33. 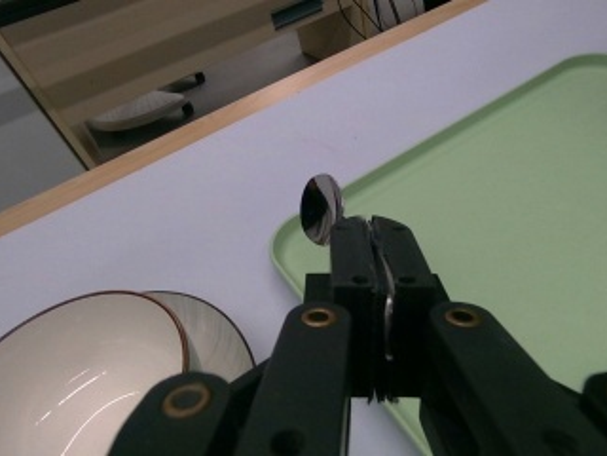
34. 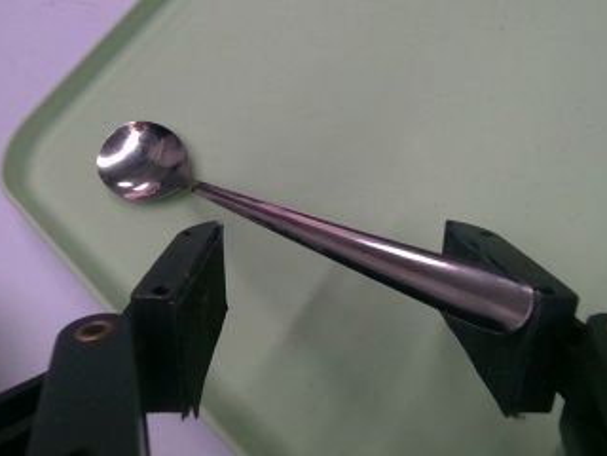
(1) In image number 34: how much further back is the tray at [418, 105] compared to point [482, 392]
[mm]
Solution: 42 mm
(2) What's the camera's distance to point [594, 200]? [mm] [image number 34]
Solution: 124 mm
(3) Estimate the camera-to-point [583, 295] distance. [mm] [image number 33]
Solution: 223 mm
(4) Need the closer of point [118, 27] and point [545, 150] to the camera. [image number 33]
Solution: Point [545, 150]
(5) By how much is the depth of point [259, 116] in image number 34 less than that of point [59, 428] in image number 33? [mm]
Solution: 40 mm
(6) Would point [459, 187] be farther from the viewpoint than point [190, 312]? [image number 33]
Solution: Yes
